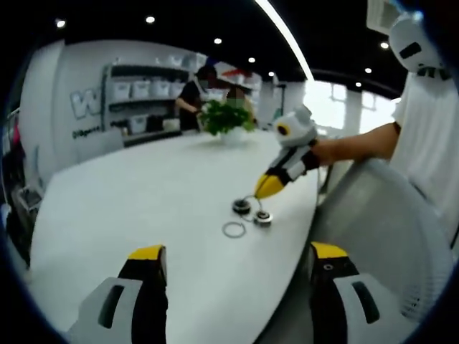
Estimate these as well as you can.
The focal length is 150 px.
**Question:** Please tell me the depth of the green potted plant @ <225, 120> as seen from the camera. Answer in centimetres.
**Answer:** 87.5

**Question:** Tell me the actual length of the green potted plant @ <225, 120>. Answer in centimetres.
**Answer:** 28.3

